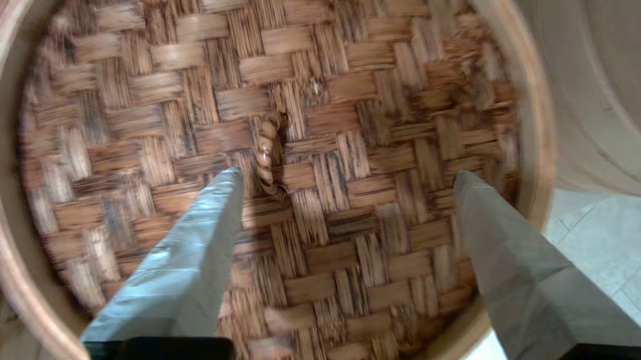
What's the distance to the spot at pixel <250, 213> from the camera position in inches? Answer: Estimated at 6.2 in.
